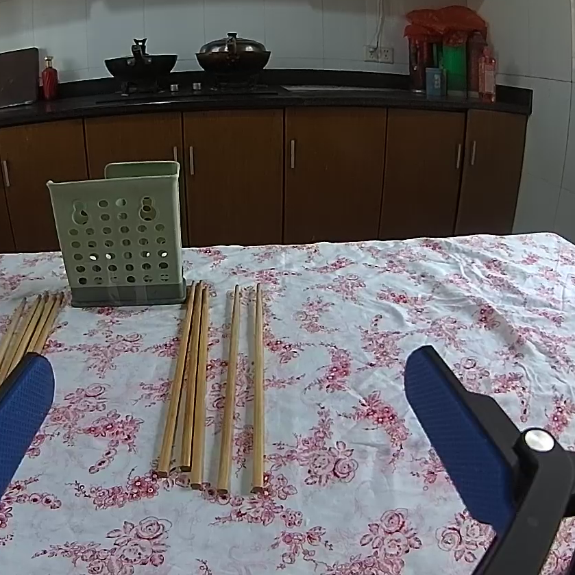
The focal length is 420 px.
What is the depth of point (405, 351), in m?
0.346
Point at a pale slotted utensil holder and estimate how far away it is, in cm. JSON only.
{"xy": [118, 227], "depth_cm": 40.2}
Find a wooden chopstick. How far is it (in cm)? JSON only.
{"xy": [232, 348], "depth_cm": 35.5}
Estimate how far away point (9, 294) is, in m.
0.451
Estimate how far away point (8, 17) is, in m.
1.760
